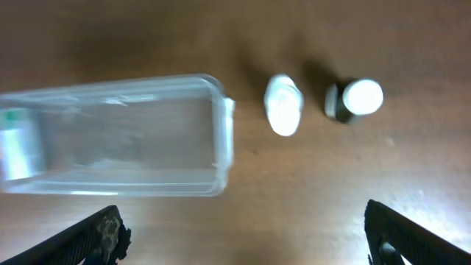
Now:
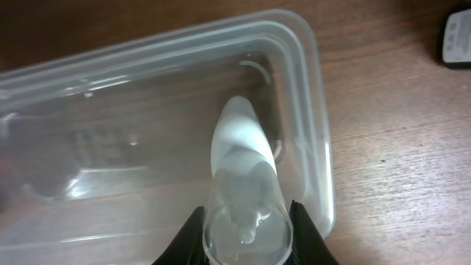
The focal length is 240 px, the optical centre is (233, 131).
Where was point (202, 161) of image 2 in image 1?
[180, 159]
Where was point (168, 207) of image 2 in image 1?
[152, 187]
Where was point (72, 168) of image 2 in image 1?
[100, 149]
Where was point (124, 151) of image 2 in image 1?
[135, 143]
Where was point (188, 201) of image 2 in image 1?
[166, 184]
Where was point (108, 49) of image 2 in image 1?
[140, 81]
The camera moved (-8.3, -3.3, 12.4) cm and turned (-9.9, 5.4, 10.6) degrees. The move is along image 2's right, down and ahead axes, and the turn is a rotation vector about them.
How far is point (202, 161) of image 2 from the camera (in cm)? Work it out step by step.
In image 1: (180, 159)
Lens distortion: small
Without the rotation = (180, 159) rotated by (9.9, -5.4, -10.6) degrees = (159, 129)
Shift in x = 159 - 202 = -43 px
Pixels from centre = 159 - 233 = -74 px
Depth = (focal length · move right - pixels from centre · move ahead) / shift = (240 · (-8.3) - (-74) · 12.4) / (-43) = (-1992 - (-917.6)) / (-43) = -1074.4 / (-43) = 25.0 cm
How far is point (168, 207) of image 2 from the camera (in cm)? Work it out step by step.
In image 1: (152, 187)
Lens distortion: small
Without the rotation = (152, 187) rotated by (9.9, -5.4, -10.6) degrees = (137, 162)
Shift in y = 162 - 207 = -45 px
Pixels from centre = 162 - 131 = 31 px
Depth = (focal length · move down - pixels from centre · move ahead) / shift = (240 · (-3.3) - 31 · 12.4) / (-45) = (-792 - 384.4) / (-45) = -1176.4 / (-45) = 26.1 cm
